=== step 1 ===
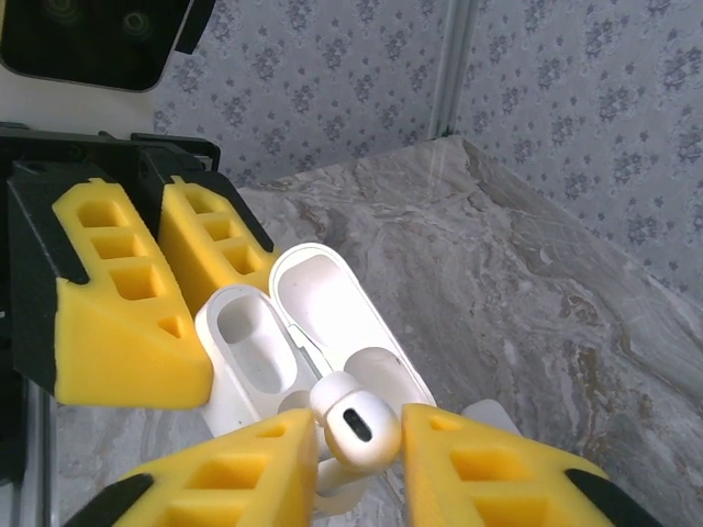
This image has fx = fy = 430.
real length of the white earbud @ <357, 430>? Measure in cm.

around 2.2 centimeters

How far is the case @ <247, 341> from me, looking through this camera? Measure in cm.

Its depth is about 10.8 centimeters.

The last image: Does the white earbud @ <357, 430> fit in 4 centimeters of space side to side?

yes

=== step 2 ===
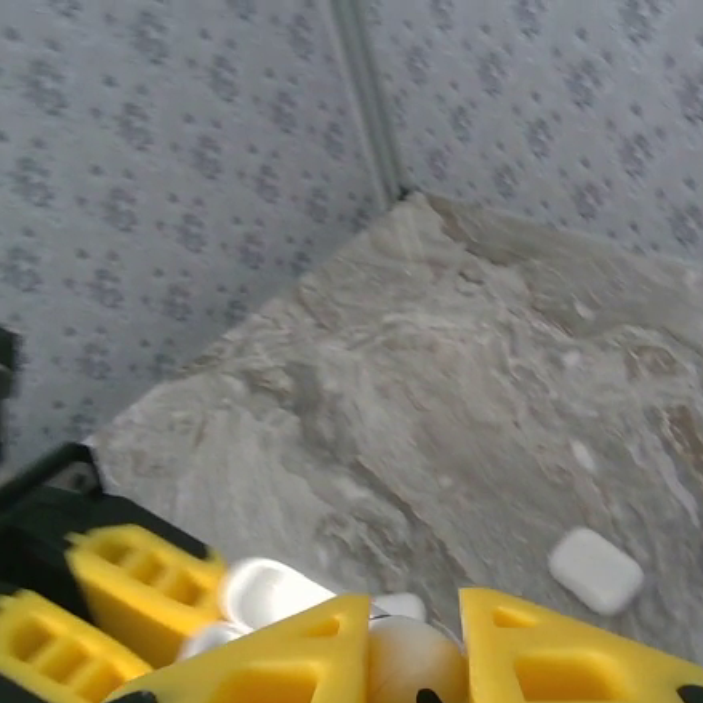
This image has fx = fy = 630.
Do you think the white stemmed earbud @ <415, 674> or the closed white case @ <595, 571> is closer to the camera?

The white stemmed earbud is closer.

